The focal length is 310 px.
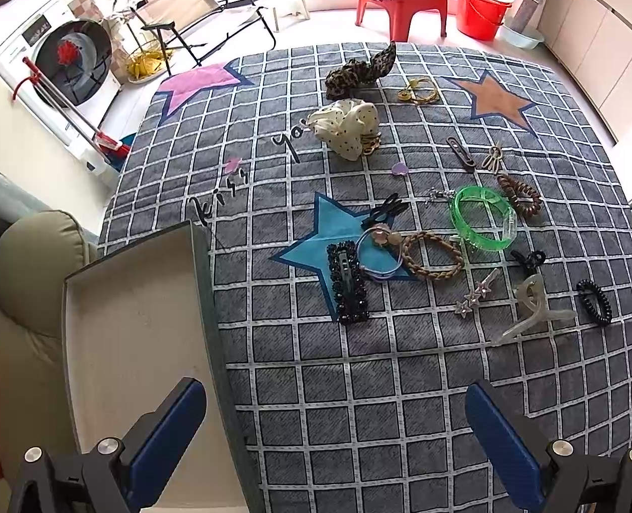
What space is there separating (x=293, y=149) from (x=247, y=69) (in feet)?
0.756

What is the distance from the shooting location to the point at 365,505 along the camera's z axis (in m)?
0.207

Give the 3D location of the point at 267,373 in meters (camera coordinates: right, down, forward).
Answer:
(-0.045, 0.105, 0.264)

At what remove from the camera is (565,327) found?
0.241 metres

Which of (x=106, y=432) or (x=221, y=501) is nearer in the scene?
(x=221, y=501)

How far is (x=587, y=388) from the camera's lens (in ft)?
0.694

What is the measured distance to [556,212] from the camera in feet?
0.949

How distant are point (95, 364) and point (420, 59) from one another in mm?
635

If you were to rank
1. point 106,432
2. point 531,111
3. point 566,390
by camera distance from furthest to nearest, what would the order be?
point 531,111 → point 106,432 → point 566,390

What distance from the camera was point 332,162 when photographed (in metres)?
0.343

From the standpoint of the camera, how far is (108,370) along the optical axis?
279 mm

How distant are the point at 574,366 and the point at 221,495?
38.3cm

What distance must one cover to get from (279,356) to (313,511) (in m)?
0.153

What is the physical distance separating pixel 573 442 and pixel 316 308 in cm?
31.4

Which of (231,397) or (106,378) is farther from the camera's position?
(106,378)

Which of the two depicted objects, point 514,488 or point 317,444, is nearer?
point 514,488

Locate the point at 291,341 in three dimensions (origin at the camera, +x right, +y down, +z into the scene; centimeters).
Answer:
(-2.2, 7.6, 27.3)

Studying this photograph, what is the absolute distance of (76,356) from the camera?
0.920 ft

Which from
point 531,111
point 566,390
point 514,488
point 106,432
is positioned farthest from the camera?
point 531,111

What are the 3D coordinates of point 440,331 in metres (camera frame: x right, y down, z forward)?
(0.113, 0.067, 0.259)

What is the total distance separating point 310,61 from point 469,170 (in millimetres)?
310

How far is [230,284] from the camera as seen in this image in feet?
0.988

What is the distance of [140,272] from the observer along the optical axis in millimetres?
315
